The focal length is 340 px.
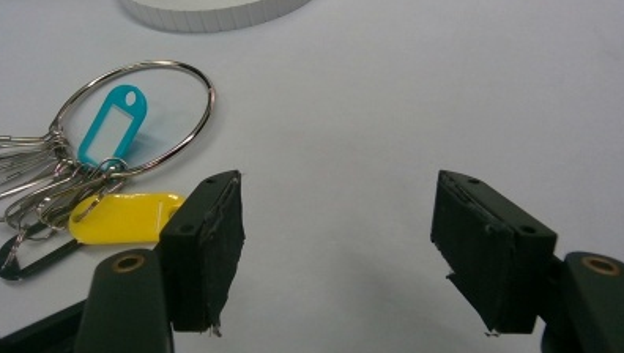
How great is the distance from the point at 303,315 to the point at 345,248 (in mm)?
31

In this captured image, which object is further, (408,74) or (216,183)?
(408,74)

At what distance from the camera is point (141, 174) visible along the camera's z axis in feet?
0.52

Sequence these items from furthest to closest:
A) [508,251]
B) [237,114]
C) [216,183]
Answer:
[237,114] > [216,183] > [508,251]

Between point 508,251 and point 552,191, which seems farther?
point 552,191

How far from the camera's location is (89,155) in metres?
0.16

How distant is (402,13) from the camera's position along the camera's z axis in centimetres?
23.1

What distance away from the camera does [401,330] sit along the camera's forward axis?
122mm

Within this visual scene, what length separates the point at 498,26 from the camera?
0.22 metres

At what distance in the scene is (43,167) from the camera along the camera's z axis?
16.4 centimetres

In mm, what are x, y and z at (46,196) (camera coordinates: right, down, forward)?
(-113, 8, 143)

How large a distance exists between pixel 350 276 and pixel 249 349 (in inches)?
1.76

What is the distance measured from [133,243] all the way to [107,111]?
0.219 ft

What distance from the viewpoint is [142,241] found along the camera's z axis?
142 millimetres

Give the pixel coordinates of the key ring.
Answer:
(133, 120)

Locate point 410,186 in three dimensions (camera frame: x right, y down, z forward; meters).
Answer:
(0.044, 0.005, 0.154)

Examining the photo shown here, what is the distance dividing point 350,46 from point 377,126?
68 millimetres

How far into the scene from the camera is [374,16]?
230 mm
